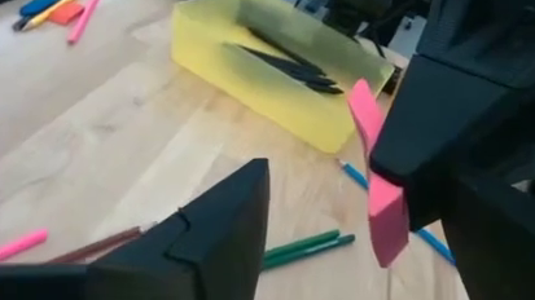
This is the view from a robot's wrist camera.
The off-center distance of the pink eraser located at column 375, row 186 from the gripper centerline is 4mm to the right.
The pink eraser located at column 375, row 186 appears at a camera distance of 101mm.
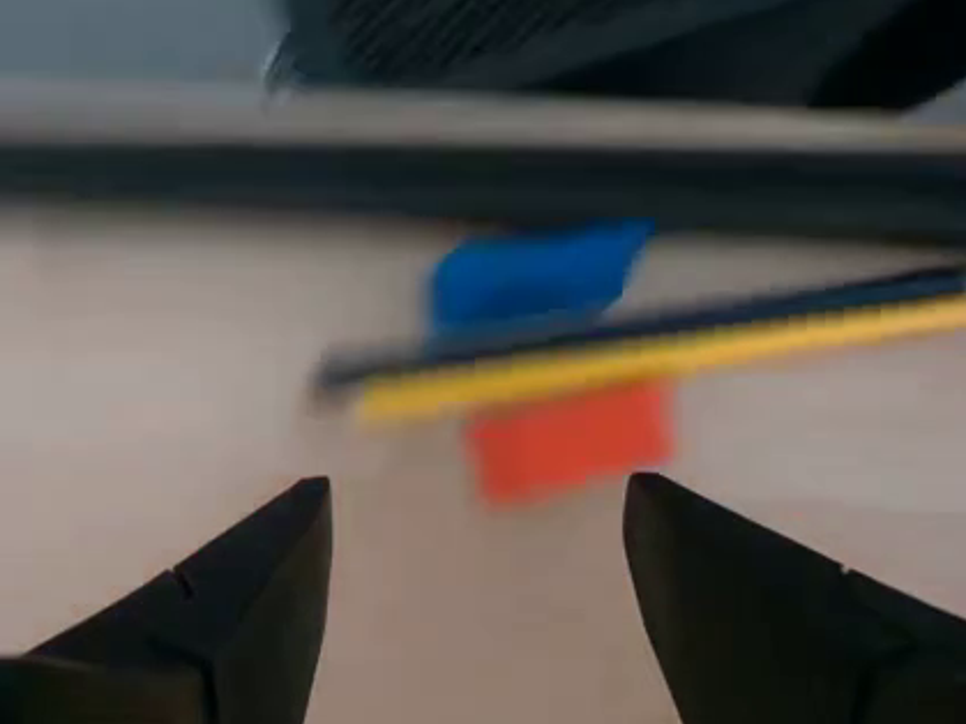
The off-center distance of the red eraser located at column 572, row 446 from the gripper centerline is 31mm to the right.
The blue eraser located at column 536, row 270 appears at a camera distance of 170mm.
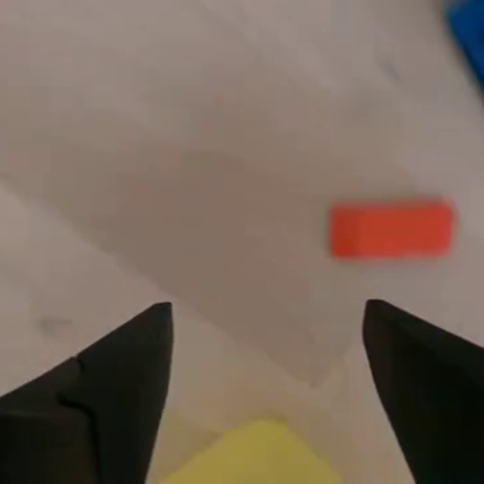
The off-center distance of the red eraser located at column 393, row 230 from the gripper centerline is 56mm to the right.
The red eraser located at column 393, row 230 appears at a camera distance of 172mm.
